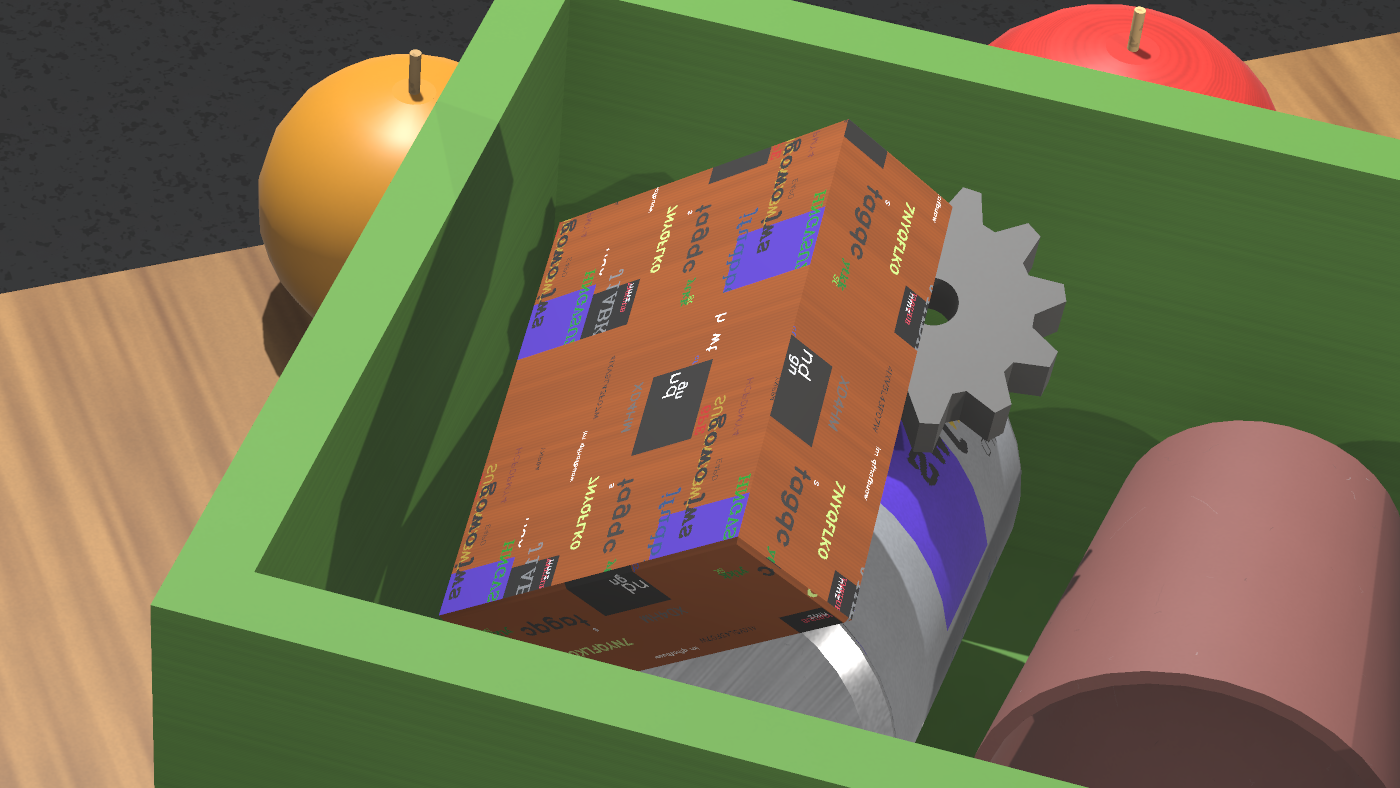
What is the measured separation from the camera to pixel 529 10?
73.5 centimetres

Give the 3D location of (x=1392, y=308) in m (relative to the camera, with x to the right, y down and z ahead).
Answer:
(0.135, -0.017, 0.736)

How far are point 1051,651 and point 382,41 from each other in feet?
5.642

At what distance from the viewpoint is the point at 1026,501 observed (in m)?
0.793

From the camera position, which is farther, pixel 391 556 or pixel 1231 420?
pixel 1231 420

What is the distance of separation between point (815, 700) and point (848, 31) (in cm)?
14.5

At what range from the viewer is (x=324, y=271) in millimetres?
806

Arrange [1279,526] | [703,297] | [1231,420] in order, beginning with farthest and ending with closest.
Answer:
[1231,420], [1279,526], [703,297]

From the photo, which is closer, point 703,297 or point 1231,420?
point 703,297

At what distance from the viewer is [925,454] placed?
0.713 m

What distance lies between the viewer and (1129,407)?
0.769 meters

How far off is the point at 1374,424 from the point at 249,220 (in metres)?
1.528

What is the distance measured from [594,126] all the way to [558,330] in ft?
0.347

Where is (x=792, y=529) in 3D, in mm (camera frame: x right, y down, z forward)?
(15, 22, 604)

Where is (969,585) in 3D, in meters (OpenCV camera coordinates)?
(0.051, 0.036, 0.717)

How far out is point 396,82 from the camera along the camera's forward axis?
2.664ft

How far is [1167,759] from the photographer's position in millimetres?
745

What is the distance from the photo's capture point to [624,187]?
769 mm

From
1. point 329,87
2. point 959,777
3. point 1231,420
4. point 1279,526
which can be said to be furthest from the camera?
point 329,87

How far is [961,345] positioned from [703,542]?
115 mm

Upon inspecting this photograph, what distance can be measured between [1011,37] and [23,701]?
259 mm

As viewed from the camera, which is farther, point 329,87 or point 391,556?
point 329,87

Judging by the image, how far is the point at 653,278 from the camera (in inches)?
25.67
